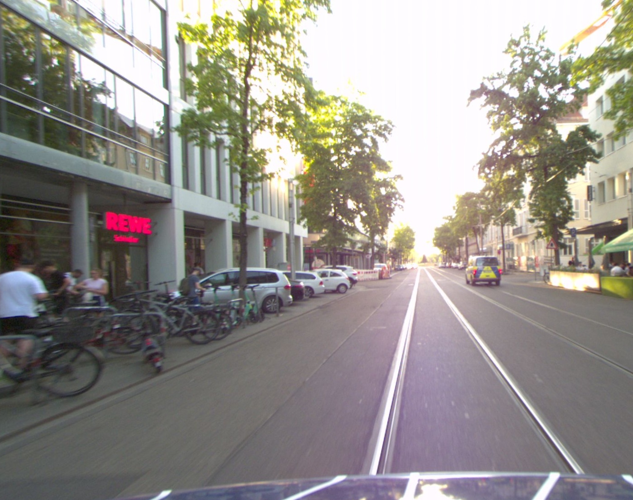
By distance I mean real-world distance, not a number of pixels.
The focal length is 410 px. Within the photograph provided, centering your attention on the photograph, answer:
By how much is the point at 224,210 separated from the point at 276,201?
6957mm

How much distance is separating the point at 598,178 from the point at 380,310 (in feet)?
76.6

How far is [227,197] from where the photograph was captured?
832 inches

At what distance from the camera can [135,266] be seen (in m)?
21.9

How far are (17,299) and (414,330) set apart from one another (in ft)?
24.4

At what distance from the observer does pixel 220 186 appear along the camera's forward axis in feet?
69.1

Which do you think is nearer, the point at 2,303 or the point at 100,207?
the point at 2,303

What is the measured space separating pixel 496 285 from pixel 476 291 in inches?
199

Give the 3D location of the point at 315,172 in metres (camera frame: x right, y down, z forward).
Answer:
(0.20, -4.67, 26.25)

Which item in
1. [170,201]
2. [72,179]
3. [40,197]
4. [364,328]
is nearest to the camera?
[364,328]

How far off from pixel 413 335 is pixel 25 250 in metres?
13.2

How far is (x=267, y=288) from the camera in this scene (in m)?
15.6

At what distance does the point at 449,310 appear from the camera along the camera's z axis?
13.9 m

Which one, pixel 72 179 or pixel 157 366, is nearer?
pixel 157 366

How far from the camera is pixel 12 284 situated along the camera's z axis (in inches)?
306

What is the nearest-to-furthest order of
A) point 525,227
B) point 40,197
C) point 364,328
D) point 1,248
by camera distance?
point 364,328 → point 40,197 → point 1,248 → point 525,227

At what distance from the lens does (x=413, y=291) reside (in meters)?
23.6

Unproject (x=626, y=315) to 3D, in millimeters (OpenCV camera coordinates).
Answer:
(8982, 1883, 10251)

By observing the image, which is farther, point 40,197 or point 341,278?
point 341,278

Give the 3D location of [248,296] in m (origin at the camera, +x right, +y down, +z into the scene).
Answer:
(-2.18, 1.63, 15.30)

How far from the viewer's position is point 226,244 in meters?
20.9

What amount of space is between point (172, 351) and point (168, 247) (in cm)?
765

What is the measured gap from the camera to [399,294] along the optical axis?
2188 cm
